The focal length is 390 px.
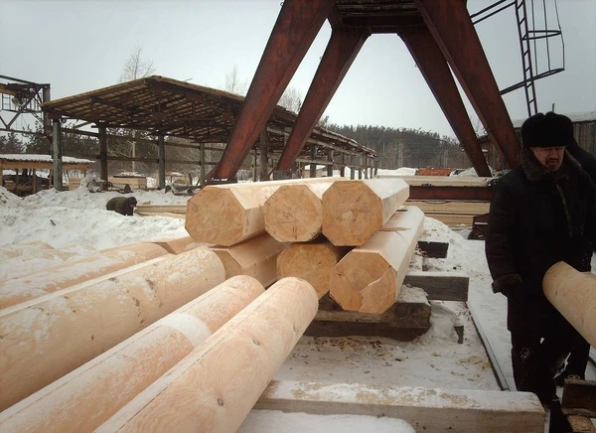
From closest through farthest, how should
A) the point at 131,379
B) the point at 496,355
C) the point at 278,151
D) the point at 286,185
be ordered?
the point at 131,379 → the point at 286,185 → the point at 496,355 → the point at 278,151

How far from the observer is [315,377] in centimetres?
312

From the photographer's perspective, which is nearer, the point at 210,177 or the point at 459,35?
the point at 459,35

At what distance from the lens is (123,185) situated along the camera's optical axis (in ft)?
61.8

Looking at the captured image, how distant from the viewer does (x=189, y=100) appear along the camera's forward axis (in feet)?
41.8

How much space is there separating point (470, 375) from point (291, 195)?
205cm

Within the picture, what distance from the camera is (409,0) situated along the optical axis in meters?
5.83

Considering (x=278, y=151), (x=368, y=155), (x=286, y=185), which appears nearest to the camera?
(x=286, y=185)

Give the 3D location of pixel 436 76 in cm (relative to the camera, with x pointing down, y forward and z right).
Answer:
(-253, 709, 251)

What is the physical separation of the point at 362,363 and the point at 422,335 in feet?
2.45

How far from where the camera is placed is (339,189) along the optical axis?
270 cm

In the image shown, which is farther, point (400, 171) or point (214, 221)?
point (400, 171)

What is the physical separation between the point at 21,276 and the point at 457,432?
2589mm

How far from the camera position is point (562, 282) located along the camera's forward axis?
2102 mm

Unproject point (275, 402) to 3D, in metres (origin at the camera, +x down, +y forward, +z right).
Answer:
(0.90, 1.90, -0.11)

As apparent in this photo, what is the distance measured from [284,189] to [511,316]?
5.87 ft

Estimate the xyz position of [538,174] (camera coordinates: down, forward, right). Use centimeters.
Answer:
(-27, 248, 153)

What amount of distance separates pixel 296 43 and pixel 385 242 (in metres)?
3.47

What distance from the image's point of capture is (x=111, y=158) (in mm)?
14352

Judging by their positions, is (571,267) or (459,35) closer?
(571,267)

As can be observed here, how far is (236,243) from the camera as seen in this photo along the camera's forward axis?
316cm

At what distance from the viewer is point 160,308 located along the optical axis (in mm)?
2174

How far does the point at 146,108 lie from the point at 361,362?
40.5ft
